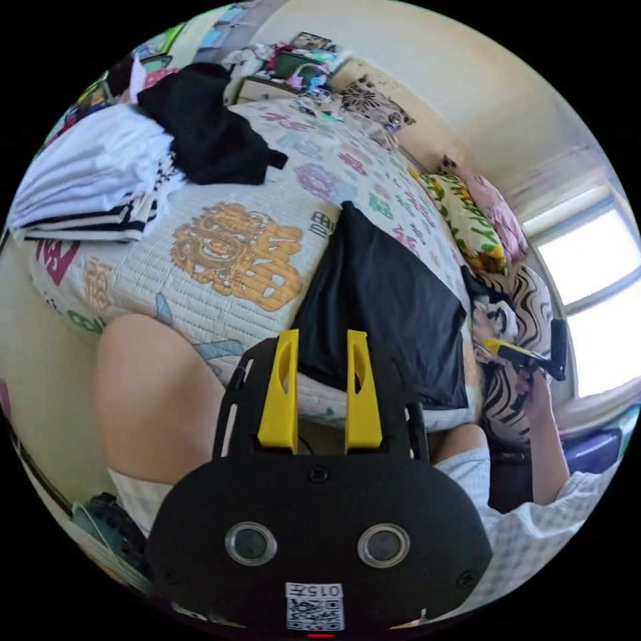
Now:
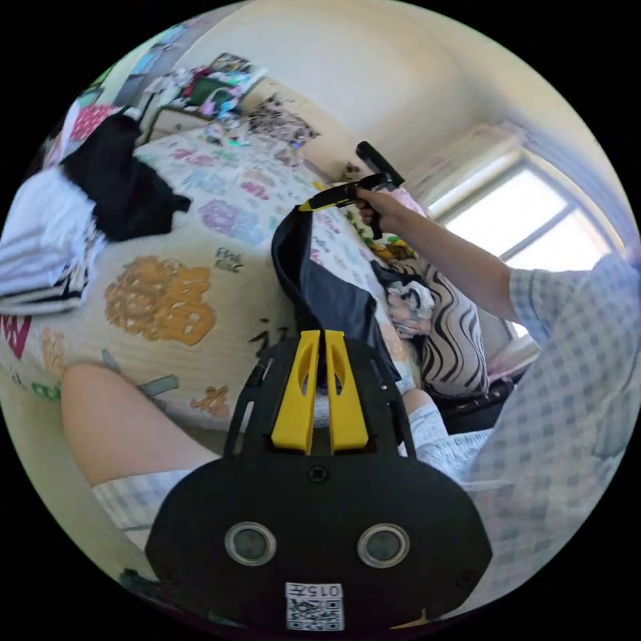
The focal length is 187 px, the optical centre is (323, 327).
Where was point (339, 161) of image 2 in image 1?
[434, 152]
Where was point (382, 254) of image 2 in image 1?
[473, 261]
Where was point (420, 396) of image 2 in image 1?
[479, 433]
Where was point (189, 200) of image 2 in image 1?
[286, 157]
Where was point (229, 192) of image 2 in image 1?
[326, 159]
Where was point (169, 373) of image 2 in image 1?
[234, 337]
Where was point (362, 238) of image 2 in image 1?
[454, 238]
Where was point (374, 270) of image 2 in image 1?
[463, 277]
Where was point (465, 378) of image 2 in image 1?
[523, 426]
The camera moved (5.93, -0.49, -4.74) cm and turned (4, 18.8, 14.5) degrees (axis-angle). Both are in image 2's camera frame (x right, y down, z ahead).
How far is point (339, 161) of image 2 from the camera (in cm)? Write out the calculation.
In image 1: (434, 152)
Lens distortion: too large to triangulate
Depth ≈ 165.0 cm
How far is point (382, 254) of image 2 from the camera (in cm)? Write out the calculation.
In image 1: (473, 261)
Lens distortion: too large to triangulate
Depth ≈ 137.8 cm
